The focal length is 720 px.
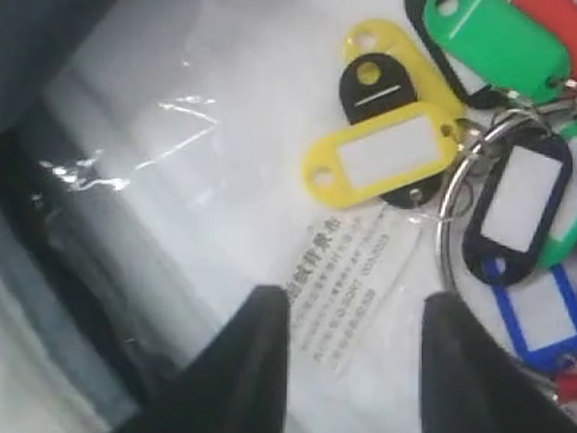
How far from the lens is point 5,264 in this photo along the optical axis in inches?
8.36

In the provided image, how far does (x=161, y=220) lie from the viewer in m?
0.220

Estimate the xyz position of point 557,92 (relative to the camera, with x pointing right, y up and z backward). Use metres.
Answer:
(0.081, 0.037, -0.209)

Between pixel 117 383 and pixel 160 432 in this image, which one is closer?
pixel 160 432

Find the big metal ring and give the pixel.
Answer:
(451, 192)

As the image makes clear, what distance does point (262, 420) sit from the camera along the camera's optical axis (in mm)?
96

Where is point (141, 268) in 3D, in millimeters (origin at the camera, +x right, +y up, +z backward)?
(-43, -15, -219)

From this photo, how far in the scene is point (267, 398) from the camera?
0.099m

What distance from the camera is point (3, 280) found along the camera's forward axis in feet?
0.691

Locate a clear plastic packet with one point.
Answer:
(227, 24)

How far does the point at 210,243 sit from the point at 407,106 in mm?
72

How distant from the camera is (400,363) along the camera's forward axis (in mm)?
218

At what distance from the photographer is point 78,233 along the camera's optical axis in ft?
0.720

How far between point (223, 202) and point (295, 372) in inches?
2.14

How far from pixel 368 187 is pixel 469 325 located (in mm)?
117

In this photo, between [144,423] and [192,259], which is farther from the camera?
[192,259]

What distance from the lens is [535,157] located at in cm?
21.2

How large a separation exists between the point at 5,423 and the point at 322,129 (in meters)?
0.117

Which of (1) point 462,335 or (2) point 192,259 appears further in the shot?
(2) point 192,259
